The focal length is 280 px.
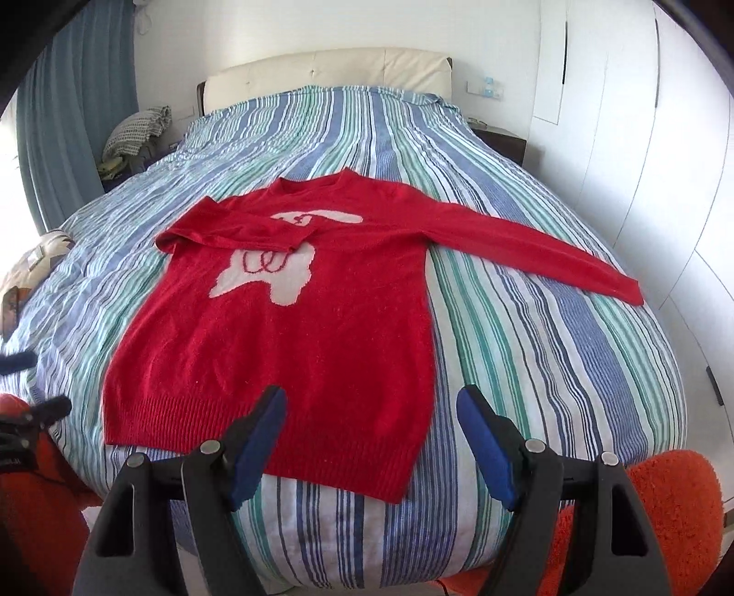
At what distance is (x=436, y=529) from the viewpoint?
0.486 feet

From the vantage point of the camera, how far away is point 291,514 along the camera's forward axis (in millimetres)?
154

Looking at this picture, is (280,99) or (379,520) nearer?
(379,520)

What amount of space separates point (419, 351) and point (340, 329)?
68 mm

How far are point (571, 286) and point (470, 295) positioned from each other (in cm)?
14.9

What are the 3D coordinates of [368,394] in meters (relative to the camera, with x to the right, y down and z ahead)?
(-0.001, 0.057, 0.198)

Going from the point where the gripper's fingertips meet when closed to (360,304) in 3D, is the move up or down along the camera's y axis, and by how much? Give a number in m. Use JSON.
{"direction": "up", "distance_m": 0.046}

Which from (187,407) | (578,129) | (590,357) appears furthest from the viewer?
(578,129)

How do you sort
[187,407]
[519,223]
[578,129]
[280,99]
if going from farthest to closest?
1. [280,99]
2. [578,129]
3. [519,223]
4. [187,407]

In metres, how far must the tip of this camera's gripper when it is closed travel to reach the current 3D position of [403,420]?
0.071

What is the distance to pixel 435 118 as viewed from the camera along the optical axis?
1.145 metres

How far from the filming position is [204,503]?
4.9 centimetres

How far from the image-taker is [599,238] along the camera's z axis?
1.222 feet

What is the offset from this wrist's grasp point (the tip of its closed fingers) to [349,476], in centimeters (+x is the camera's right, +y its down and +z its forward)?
(-1.4, 6.9, 3.5)

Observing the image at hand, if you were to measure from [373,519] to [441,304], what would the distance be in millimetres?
200

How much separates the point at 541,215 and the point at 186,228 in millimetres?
573

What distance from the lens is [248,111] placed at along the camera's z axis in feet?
3.928

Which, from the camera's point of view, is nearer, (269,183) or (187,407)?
(187,407)

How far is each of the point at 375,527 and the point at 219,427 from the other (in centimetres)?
13.1

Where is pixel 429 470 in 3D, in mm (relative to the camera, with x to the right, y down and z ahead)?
(41, 105, 168)

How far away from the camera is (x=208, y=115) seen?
130.2 centimetres

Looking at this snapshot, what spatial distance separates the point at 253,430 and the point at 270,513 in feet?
0.422

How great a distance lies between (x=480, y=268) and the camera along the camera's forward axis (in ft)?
1.019

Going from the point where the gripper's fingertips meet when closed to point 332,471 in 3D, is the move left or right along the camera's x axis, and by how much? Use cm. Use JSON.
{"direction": "left", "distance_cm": 2.5}

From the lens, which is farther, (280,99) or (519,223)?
(280,99)

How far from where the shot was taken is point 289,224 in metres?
0.372

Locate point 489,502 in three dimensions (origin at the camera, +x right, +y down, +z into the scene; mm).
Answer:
(84, 132, 153)
